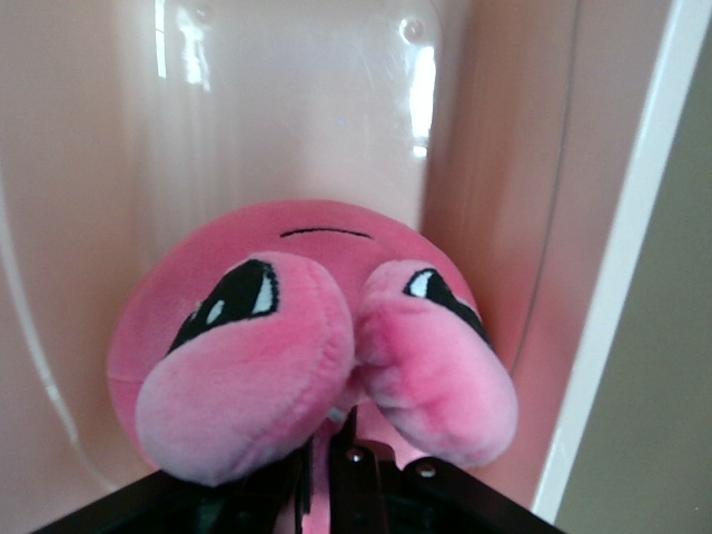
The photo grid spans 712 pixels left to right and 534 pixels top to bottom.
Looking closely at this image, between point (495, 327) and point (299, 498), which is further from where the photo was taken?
point (495, 327)

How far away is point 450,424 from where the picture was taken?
0.108 meters

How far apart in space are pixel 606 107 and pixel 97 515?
18.5 cm

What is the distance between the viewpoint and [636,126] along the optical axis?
0.132m

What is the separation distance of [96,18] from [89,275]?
13.1 centimetres

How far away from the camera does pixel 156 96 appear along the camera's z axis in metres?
0.238

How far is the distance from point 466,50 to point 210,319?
0.679ft

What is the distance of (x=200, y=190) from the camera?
0.851 feet

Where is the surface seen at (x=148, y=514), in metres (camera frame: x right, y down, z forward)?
(-0.047, 0.055, 0.095)

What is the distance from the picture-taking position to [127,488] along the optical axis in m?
0.103

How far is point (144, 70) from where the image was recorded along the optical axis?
232 mm

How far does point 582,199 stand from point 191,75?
210 mm

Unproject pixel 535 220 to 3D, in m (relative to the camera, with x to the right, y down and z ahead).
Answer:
(0.073, -0.020, 0.176)

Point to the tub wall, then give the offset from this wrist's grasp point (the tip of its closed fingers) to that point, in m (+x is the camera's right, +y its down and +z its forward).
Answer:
(502,167), offset (0.078, -0.108, 0.039)

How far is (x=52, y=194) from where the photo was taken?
0.676 feet

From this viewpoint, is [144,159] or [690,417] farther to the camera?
[690,417]

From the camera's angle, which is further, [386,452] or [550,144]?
[550,144]

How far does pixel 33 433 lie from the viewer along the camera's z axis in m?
0.201
